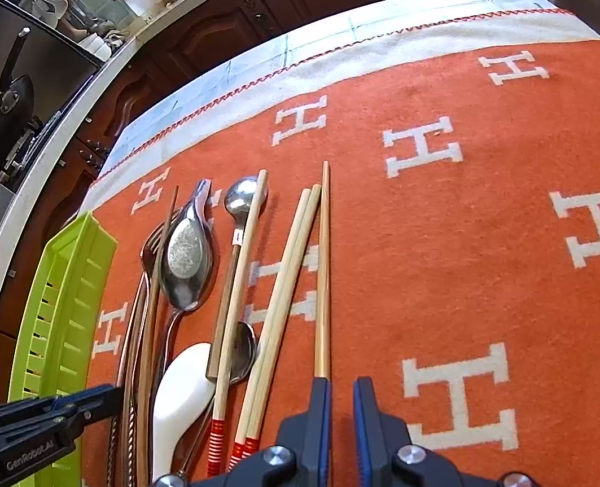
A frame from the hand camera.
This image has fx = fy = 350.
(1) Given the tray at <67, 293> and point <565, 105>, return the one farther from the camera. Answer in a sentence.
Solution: I think the tray at <67, 293>.
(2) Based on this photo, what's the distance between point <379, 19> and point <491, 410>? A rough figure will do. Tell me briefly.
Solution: 40 centimetres or so.
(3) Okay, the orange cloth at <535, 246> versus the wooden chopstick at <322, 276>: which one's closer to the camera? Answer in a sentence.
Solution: The orange cloth is the nearer one.
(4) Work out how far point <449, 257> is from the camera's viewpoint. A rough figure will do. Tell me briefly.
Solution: 15 centimetres from the camera.
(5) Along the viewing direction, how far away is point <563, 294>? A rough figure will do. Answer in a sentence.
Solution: I'd estimate 12 centimetres.
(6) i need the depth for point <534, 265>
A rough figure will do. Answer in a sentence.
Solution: It's about 13 centimetres away.
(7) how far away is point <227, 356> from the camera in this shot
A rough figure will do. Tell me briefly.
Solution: 17 centimetres, roughly.
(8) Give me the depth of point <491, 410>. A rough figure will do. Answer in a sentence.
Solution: The depth is 11 centimetres.
